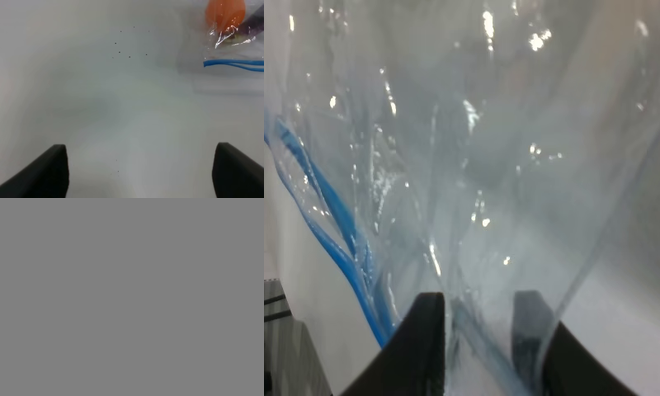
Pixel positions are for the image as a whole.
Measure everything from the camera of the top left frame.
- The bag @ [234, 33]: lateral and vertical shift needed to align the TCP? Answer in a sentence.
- Relative to where the gripper currently aims, the bag @ [234, 33] lies 0.216 m right and 0.036 m up.
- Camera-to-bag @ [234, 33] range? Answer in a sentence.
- The bag @ [234, 33] sits 0.431 m from the camera.
